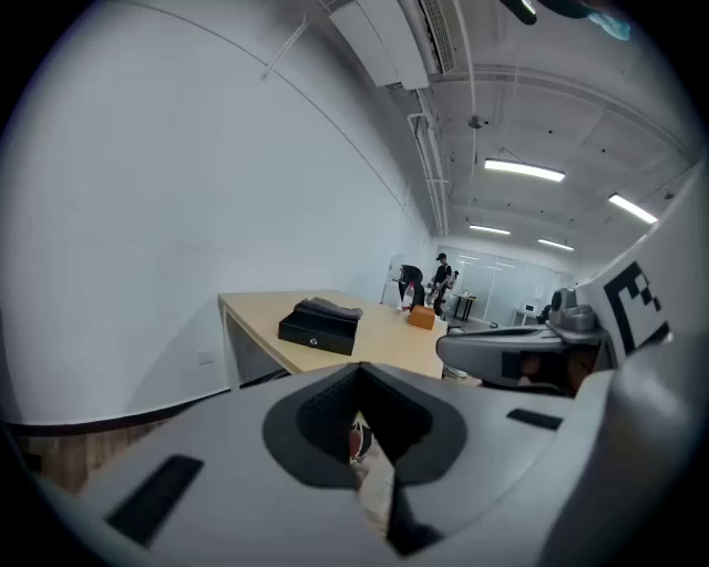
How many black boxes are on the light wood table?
There is one black box on the table.
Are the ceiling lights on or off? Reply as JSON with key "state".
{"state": "on"}
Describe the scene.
A wide fisheye view shows a white-walled room with a light wood-topped table, holding a black box with dark items on top and an orange-brown object. A person in dark clothes and a cap stands in the background near glass panels. Parts of a grey gripper fill the foreground.
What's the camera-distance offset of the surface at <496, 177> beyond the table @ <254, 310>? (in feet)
6.3
